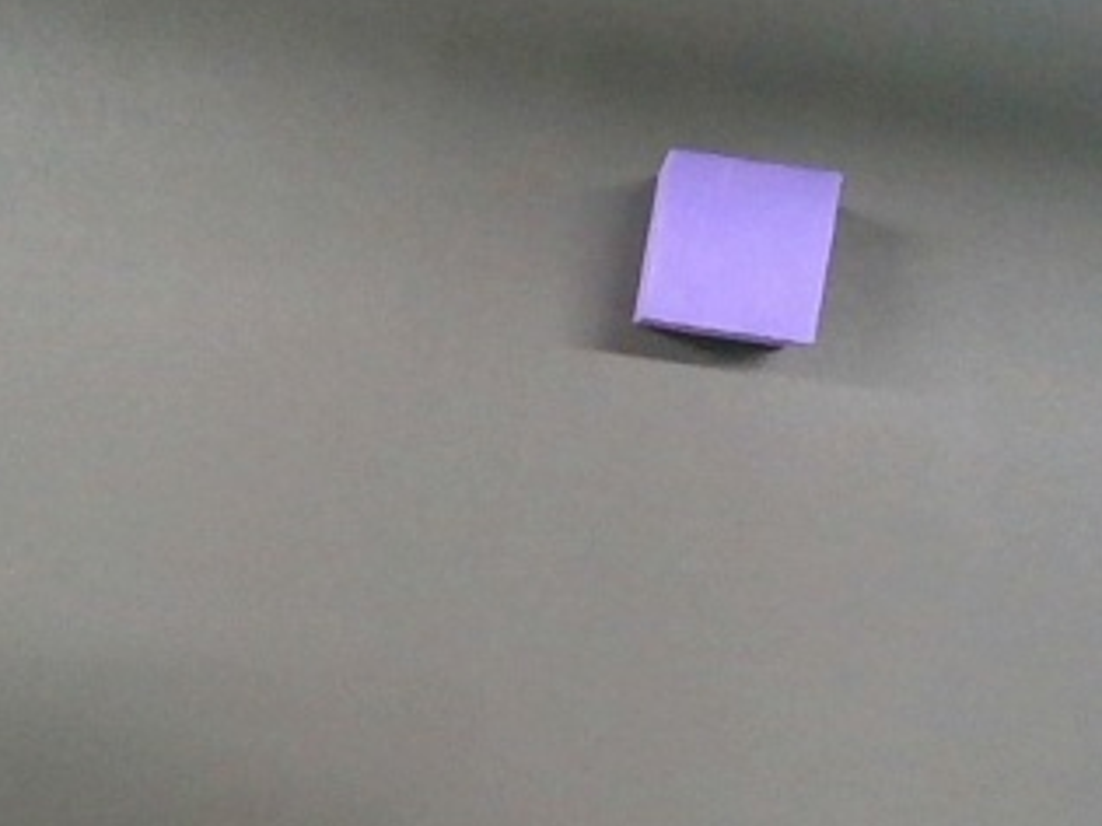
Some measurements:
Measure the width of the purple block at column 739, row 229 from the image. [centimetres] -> Around 6.4 centimetres, I'd say.
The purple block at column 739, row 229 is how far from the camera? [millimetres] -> Maybe 476 millimetres.
